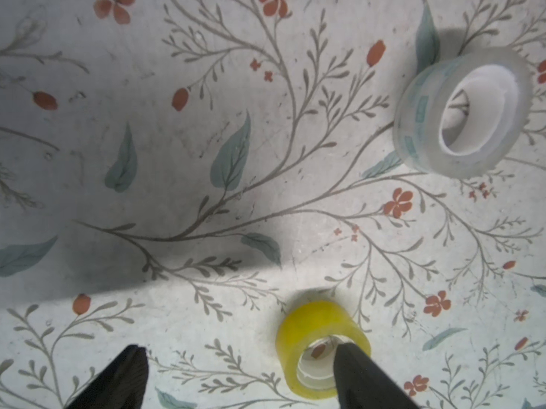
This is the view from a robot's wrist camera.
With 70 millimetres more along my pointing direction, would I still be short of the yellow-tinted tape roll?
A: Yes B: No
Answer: B
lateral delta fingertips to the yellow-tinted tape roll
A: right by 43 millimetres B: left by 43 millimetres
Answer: A
